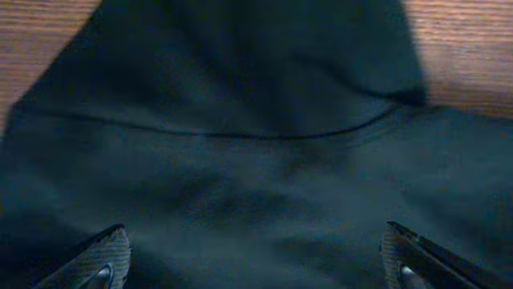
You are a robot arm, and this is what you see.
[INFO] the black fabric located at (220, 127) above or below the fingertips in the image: Above.
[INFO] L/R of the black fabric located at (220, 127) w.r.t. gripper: Left.
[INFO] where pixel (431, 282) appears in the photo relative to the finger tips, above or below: Below.
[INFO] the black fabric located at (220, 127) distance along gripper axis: 2.1 in.
